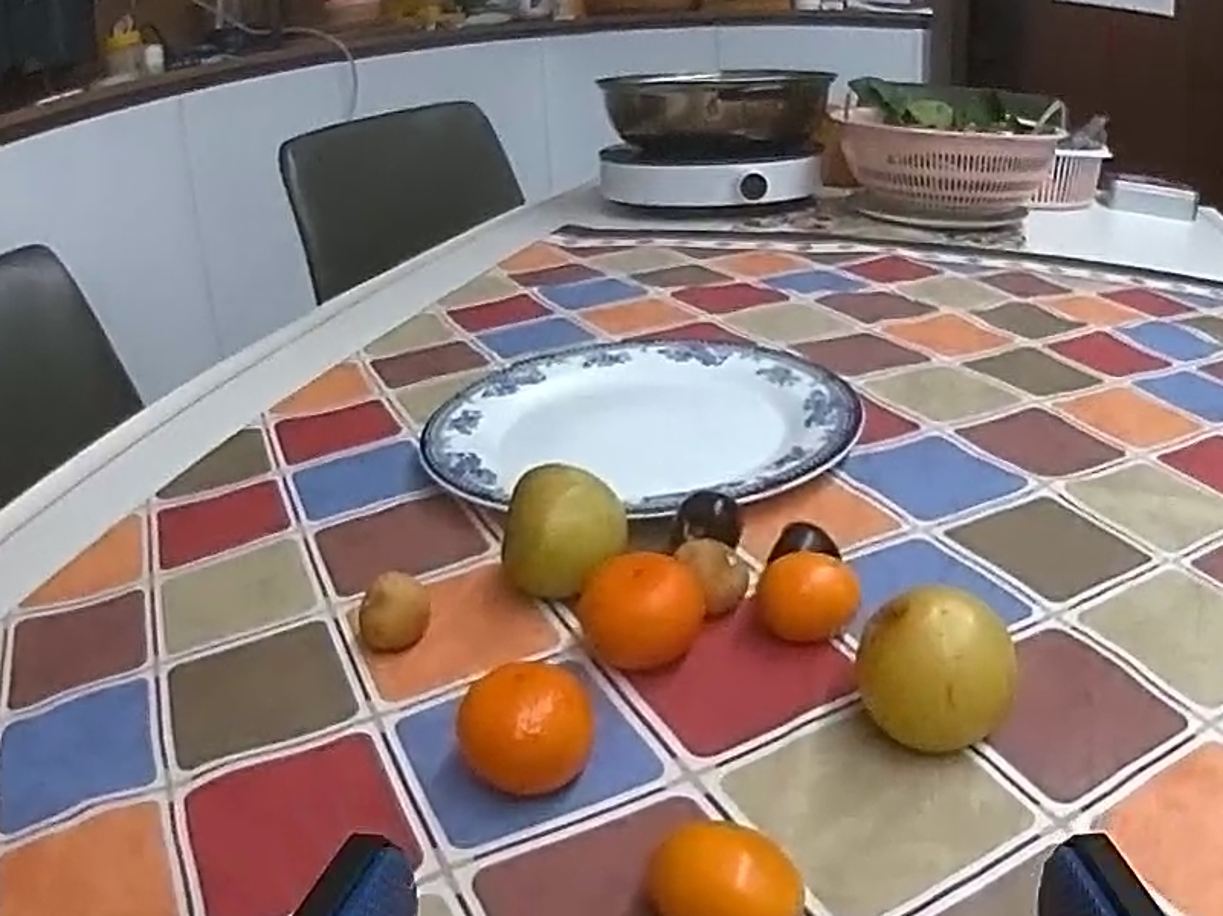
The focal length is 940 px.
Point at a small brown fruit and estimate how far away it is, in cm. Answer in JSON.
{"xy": [394, 609], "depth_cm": 31.6}
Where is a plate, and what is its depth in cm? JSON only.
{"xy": [666, 417], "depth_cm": 48.1}
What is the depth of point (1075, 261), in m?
0.798
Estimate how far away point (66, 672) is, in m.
0.314
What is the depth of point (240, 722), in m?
0.292
